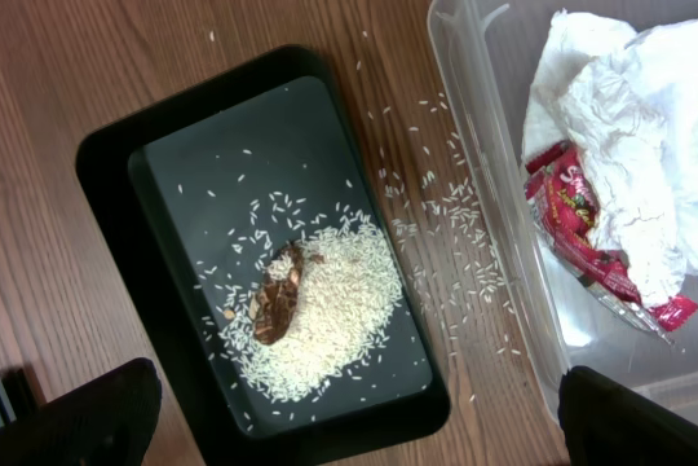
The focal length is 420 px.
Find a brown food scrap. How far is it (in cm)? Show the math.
Position in the image: (278, 291)
Endpoints: (260, 292), (296, 297)
Span in the image = sqrt((296 - 260)^2 + (297 - 292)^2) = 36 px
Physical span: about 2.5 cm
Depth = focal length * physical span / span in the image = 420 * 2.5 / 36 = 29.2 cm
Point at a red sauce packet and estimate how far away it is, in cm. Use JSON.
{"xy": [560, 196], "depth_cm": 26.2}
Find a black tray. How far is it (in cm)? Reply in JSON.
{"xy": [266, 109], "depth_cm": 29.6}
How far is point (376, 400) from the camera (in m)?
0.324
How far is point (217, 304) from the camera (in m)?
0.325
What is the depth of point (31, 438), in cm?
6.0
